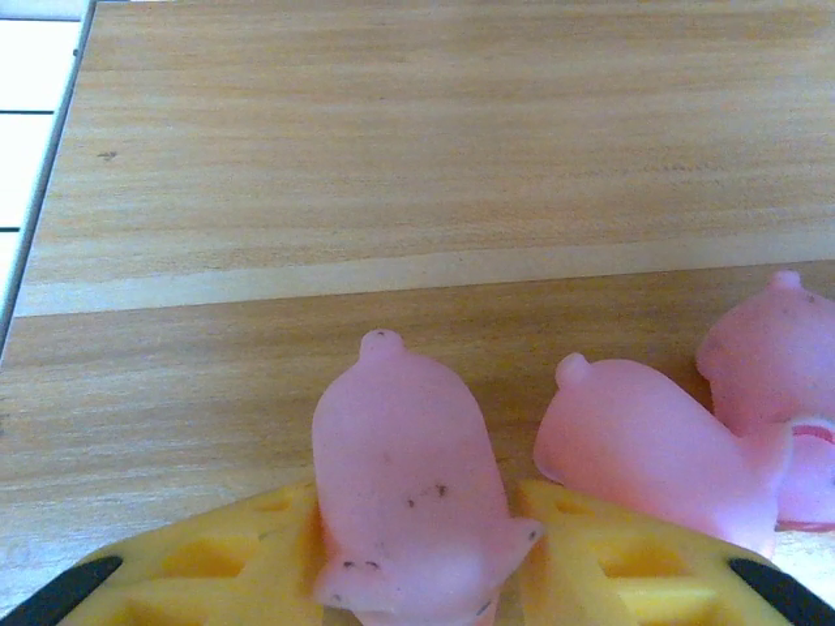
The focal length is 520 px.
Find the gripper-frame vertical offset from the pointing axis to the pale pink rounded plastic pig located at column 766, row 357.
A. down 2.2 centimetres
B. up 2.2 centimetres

B

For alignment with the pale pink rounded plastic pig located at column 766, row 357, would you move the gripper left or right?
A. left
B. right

B

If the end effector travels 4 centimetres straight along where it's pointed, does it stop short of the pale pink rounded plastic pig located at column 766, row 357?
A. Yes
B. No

B

